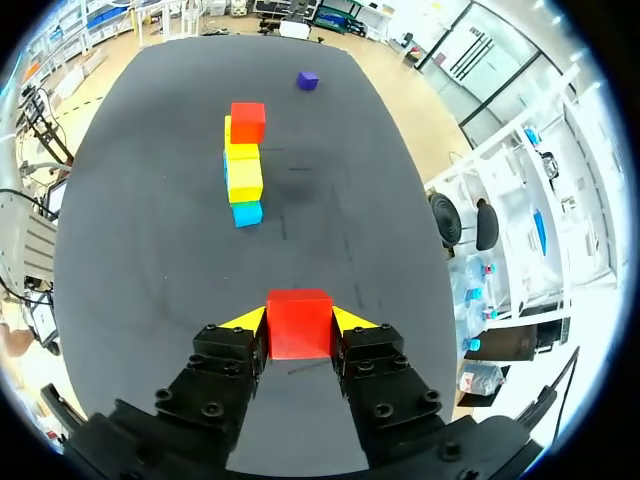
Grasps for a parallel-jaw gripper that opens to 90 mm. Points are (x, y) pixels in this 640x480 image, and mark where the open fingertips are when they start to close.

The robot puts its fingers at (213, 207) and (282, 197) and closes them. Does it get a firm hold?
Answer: No

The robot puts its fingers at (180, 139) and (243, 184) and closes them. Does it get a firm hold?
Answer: No

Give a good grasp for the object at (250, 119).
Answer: [[218, 149], [270, 145]]

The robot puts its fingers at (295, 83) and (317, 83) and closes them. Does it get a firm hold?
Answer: Yes

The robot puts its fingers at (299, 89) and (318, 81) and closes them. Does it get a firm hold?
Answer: Yes

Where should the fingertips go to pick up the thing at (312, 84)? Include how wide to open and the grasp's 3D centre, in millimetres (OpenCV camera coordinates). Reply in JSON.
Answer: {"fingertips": [[297, 77], [318, 87]], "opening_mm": 54, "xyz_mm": [5, -322, 369]}

